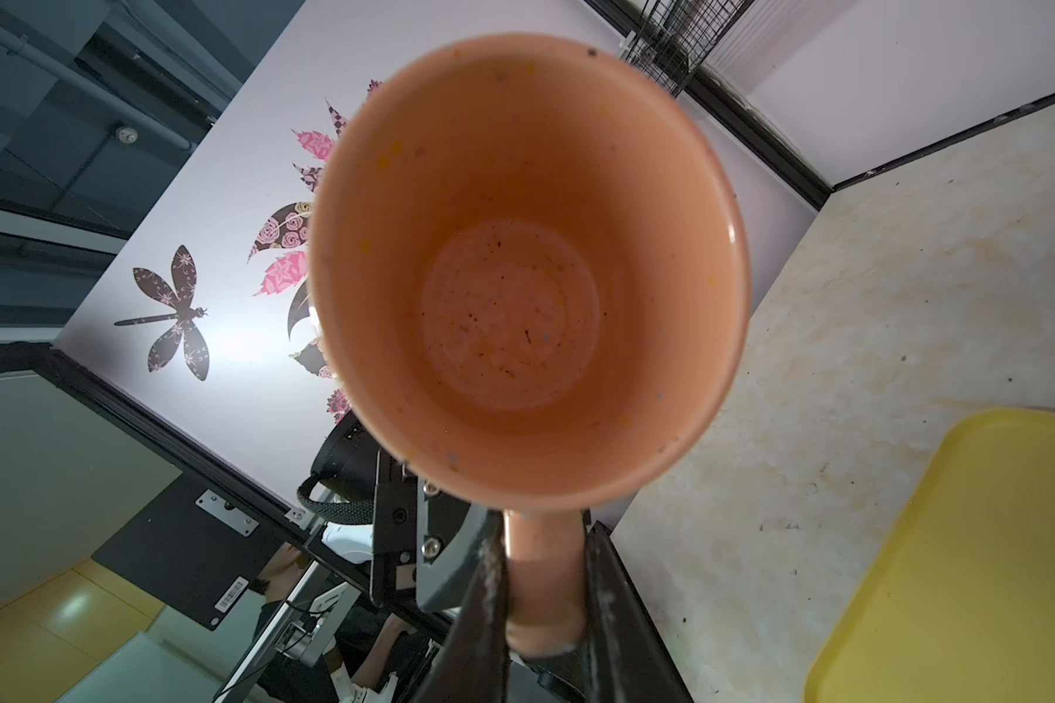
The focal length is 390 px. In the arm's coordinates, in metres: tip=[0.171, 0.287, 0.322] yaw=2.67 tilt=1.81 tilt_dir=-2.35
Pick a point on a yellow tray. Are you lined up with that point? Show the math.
Yellow tray: pixel (986, 613)
Going straight down, the gripper lands: below the image
Offset right in the image ≈ 0.077 m
Offset up in the image ≈ 0.142 m
Image right, in the arm's axes = (cos(yaw), sin(yaw)) = (cos(2.67), sin(2.67)) = (-0.891, 0.454)
Image up, in the arm's axes = (-sin(yaw), cos(yaw)) = (-0.454, -0.891)
Move = offset right * image right + offset up * image up = 0.077 * (-0.891, 0.454) + 0.142 * (-0.454, -0.891) = (-0.133, -0.092) m
Target = tip + move = (0.171, 0.287) + (-0.133, -0.092) = (0.038, 0.195) m
Distance to move = sqrt((-0.133)^2 + (-0.092)^2) = 0.162 m
Lined up (within 0.02 m)? 0.162 >= 0.02, so no
